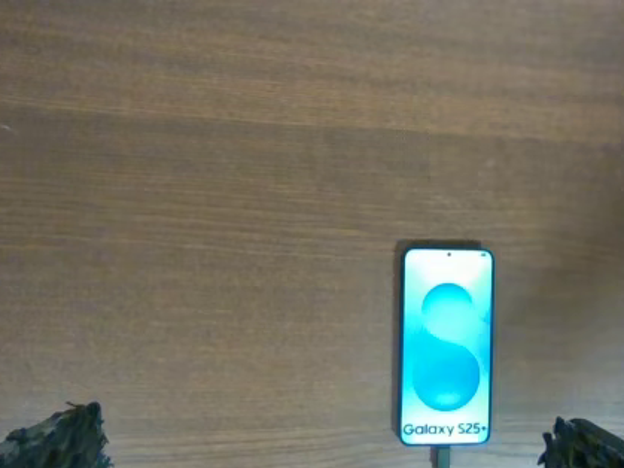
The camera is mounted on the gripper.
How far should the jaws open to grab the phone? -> About 0.077 m.
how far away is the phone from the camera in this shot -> About 0.388 m.
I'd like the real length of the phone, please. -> About 0.159 m.
